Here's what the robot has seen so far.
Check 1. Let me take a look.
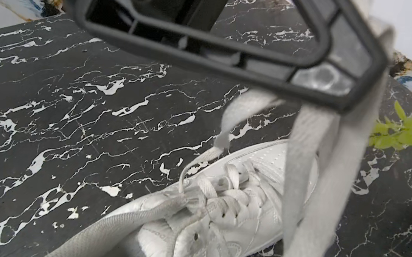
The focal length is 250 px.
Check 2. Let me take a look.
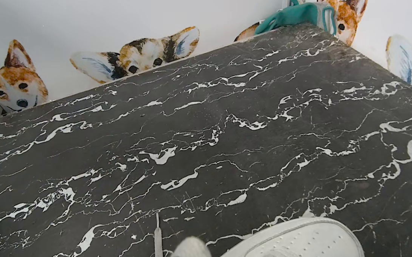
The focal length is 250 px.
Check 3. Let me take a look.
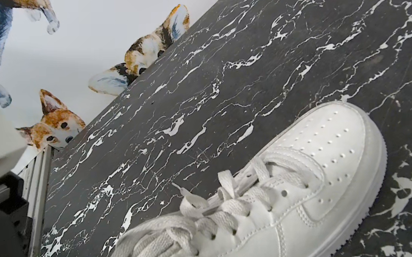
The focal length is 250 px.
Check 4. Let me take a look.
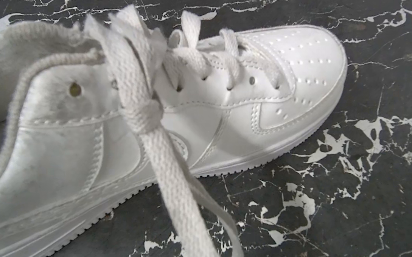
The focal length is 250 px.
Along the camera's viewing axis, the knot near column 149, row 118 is eighty-seven millimetres out.
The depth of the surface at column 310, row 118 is one hundred fifty-eight millimetres.
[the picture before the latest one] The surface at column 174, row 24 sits six hundred thirty-seven millimetres from the camera.
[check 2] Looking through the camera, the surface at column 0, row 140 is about four hundred sixty-five millimetres away.
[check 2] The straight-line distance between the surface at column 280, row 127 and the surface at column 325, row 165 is eighty-seven millimetres.
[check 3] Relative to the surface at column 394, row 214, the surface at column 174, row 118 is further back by two hundred twenty-eight millimetres.
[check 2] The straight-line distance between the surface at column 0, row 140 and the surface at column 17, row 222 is one hundred ninety-five millimetres.
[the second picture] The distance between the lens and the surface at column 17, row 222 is three hundred forty-two millimetres.
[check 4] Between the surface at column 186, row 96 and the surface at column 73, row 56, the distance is forty-four millimetres.
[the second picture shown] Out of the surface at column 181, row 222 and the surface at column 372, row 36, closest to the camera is the surface at column 181, row 222.
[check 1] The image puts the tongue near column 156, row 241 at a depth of one hundred seventy-three millimetres.
